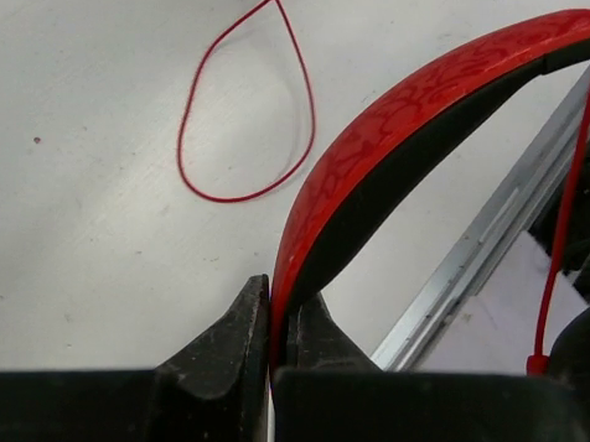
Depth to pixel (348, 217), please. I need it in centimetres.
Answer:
10.5 centimetres.
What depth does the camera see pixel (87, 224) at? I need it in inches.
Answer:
14.0 inches.
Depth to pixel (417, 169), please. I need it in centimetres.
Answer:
10.2 centimetres.
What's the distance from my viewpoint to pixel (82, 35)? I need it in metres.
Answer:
0.369 metres.
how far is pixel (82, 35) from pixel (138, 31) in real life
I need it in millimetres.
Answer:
41 millimetres.
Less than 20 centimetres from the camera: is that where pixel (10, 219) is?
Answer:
No.
